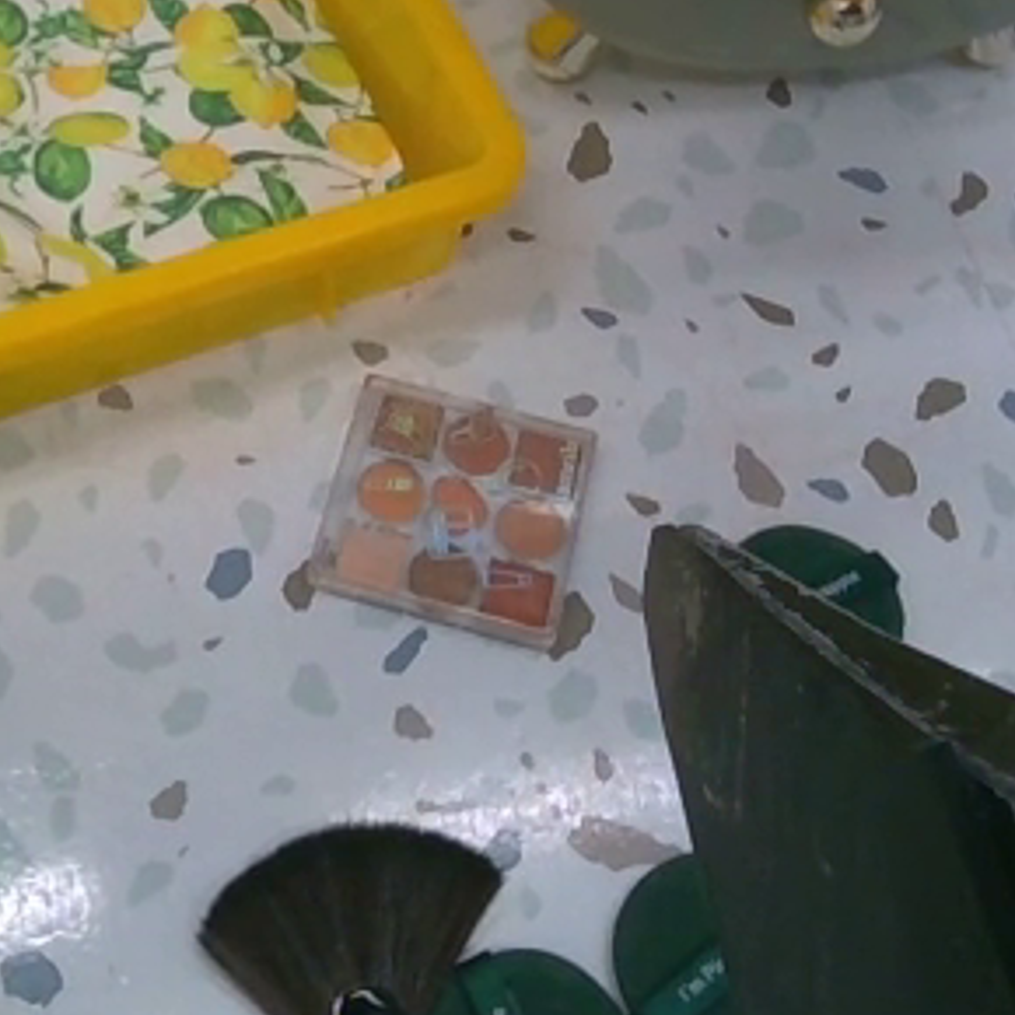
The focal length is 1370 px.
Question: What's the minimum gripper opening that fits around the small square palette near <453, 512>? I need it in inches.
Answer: The small square palette near <453, 512>: about 2.7 in.

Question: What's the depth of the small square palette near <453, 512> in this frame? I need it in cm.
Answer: 38.5 cm from the camera.

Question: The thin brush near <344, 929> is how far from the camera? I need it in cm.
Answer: About 33.0 cm.

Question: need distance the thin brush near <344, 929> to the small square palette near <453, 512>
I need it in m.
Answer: My estimate is 0.113 m.

